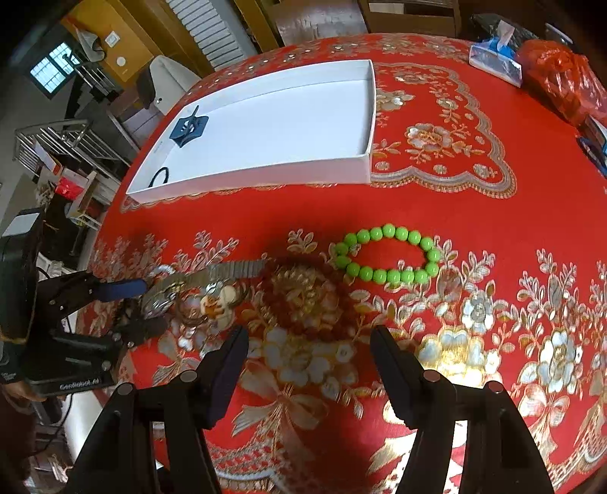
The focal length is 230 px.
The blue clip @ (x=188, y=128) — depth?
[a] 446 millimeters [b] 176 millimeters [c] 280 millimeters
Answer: [c] 280 millimeters
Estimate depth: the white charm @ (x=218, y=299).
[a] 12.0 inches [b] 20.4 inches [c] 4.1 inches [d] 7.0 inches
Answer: [d] 7.0 inches
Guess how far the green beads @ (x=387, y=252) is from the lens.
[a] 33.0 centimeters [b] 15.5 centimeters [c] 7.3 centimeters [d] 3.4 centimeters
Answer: [b] 15.5 centimeters
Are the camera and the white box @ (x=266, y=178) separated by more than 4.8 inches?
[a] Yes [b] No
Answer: [a] Yes
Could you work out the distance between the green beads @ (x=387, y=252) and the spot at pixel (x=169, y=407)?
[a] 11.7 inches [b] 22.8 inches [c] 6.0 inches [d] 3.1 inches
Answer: [c] 6.0 inches
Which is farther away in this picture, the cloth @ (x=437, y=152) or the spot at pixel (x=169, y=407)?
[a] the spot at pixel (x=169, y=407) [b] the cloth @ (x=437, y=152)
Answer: [b] the cloth @ (x=437, y=152)
